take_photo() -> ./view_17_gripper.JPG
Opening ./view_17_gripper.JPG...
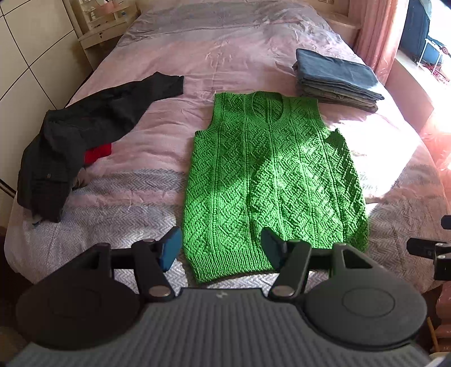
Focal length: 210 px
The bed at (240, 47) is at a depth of 83.7 cm.
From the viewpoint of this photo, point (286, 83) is 68.4 cm away.
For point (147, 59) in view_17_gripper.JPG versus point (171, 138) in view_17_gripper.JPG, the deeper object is point (147, 59) in view_17_gripper.JPG.
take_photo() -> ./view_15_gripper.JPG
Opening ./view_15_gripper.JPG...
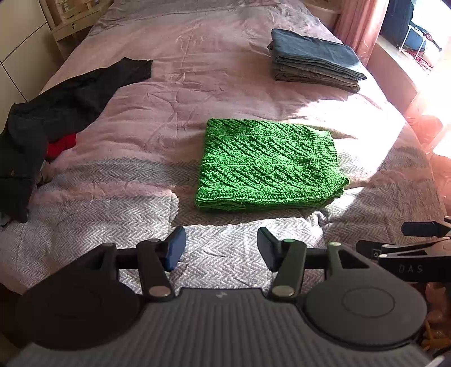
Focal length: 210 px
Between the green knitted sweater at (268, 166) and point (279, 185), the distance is 3.9 cm.
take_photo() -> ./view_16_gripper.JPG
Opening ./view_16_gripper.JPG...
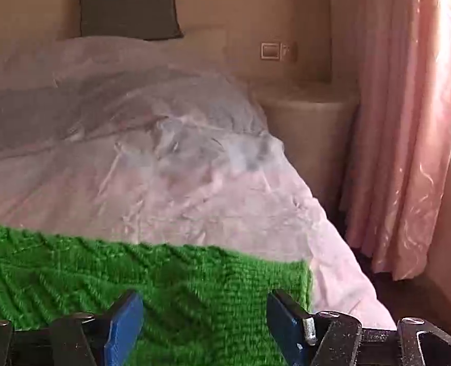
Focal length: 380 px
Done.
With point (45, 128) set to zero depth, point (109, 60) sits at 21.1 cm.
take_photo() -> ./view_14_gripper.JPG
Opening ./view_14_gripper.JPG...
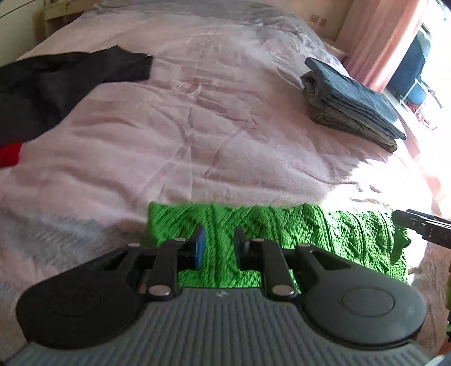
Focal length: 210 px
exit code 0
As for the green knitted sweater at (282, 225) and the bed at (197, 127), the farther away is the bed.
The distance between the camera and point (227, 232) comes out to 22.0 cm.
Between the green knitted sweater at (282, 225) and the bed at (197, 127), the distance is 21.4 cm.
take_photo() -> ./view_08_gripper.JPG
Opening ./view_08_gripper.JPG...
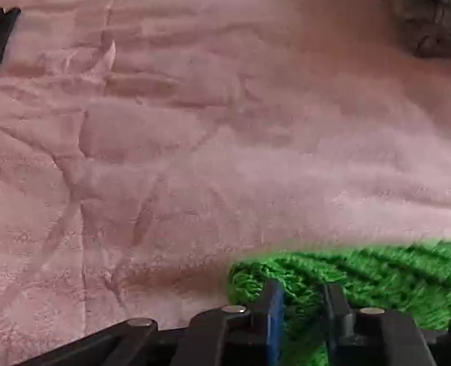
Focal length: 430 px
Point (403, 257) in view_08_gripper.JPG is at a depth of 15.9 cm.
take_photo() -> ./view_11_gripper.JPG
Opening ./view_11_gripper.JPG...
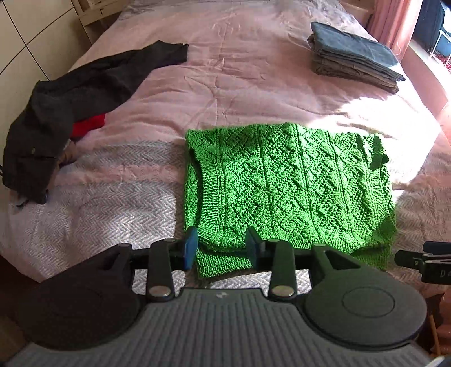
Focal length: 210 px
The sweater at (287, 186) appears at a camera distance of 32.5 cm.
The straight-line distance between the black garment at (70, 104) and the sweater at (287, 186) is 54.8 cm.
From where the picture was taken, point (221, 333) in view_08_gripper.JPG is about 9.0 cm away.
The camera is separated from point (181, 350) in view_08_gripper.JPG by 8.2 cm.
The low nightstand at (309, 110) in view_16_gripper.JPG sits 127.3 cm from the camera.
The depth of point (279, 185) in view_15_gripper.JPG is 35.8 cm.
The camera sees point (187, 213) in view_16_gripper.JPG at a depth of 52.5 cm.
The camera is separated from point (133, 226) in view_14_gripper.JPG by 21.3 cm.
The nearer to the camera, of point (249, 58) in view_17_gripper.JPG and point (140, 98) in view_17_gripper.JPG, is point (140, 98) in view_17_gripper.JPG.
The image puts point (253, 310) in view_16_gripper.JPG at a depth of 21.3 cm.
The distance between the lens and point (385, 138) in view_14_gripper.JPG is 44.5 cm.
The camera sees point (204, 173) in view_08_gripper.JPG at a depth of 26.3 cm.
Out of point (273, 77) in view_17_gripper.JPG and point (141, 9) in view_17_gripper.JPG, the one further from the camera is point (141, 9) in view_17_gripper.JPG.
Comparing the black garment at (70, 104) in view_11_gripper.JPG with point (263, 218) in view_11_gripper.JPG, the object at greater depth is the black garment at (70, 104) in view_11_gripper.JPG.
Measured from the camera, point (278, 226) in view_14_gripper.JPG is 22.7 cm away.
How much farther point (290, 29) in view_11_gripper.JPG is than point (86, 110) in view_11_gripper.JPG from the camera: 20.1 cm.
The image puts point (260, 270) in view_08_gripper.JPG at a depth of 15.9 cm.
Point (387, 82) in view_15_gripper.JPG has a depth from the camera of 102.6 cm.
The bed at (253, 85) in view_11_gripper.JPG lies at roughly 50.9 cm from the camera.
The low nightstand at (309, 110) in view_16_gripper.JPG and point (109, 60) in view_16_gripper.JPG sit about 67.9 cm from each other.
